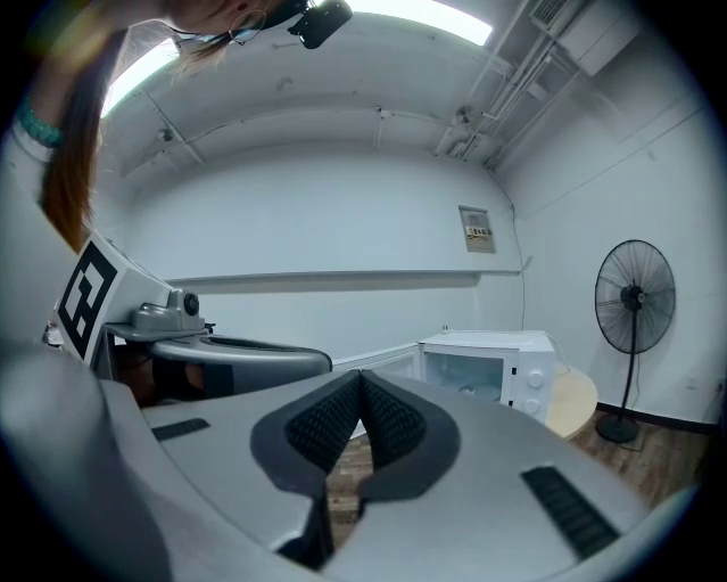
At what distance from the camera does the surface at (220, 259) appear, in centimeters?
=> 135 centimeters.
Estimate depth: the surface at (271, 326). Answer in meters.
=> Around 1.47 meters.
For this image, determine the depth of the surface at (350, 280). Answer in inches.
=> About 63 inches.
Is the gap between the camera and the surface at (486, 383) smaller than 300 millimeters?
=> No.
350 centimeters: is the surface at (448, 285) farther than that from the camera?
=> No.
